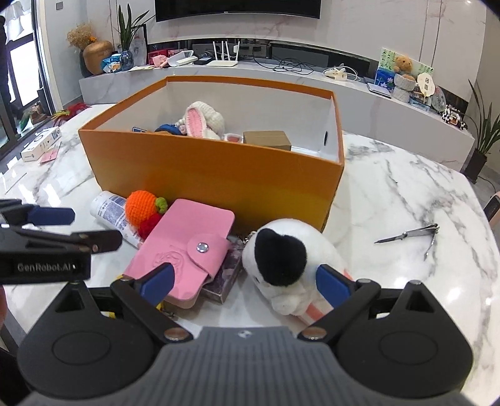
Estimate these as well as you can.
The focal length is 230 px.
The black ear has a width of 4 cm.
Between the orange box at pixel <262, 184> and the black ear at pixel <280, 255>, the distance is 8 cm.
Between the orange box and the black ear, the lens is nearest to the black ear.
